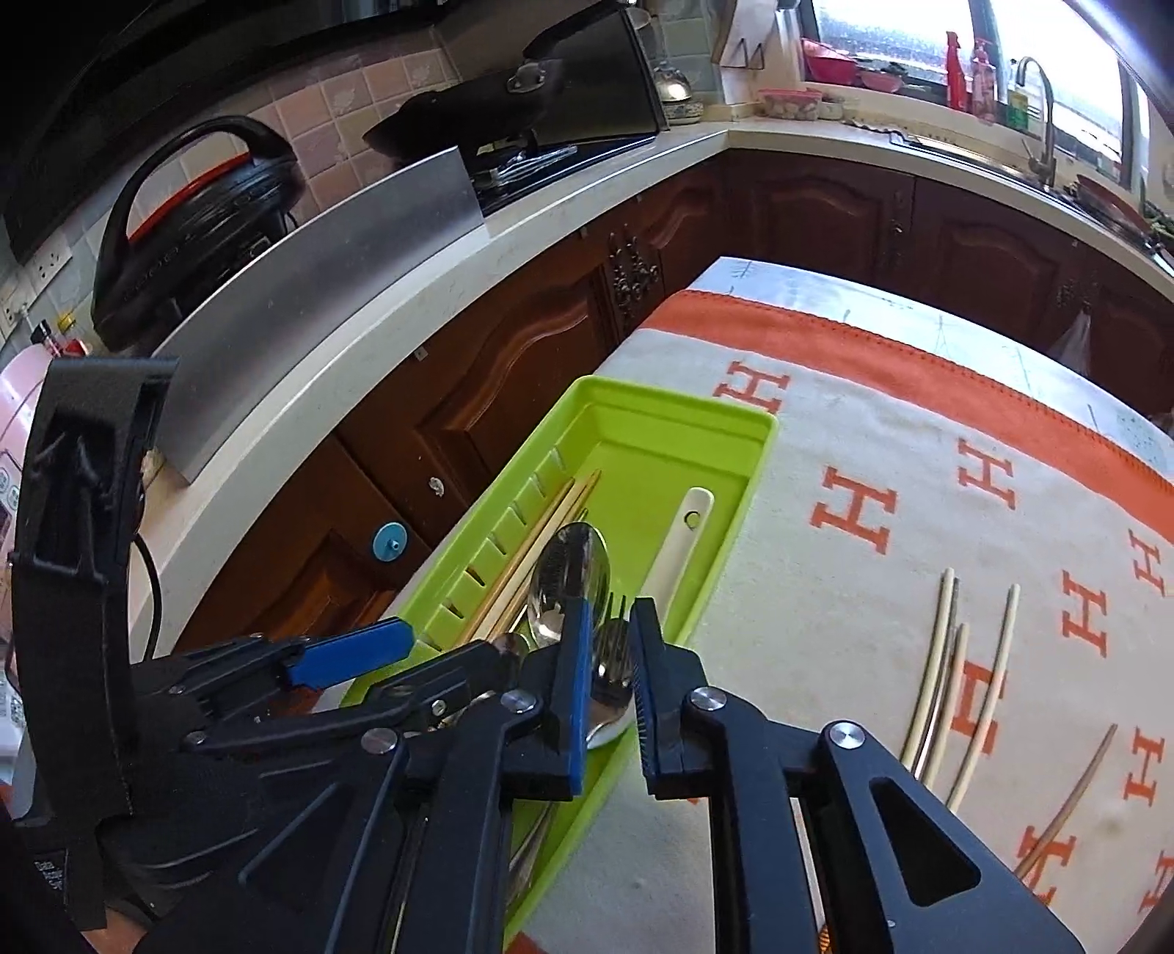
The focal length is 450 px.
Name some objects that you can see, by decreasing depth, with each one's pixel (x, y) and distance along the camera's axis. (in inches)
gas stove: [518, 175], 18.3 in
green plastic tray: [649, 446], 10.6 in
metal spoon: [574, 563], 8.0 in
wooden chopstick: [916, 729], 5.8 in

